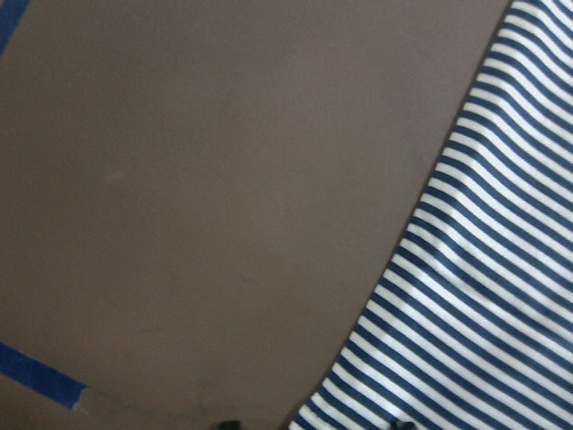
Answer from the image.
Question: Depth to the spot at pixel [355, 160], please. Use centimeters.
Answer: 15.7 cm.

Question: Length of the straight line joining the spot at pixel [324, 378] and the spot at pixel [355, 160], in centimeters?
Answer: 8.1 cm.

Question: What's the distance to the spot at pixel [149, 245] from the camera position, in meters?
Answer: 0.156 m.

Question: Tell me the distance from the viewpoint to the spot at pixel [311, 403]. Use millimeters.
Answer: 150 mm.

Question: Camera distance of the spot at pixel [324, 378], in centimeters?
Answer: 15.0 cm.

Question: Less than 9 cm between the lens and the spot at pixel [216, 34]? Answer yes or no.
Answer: No.

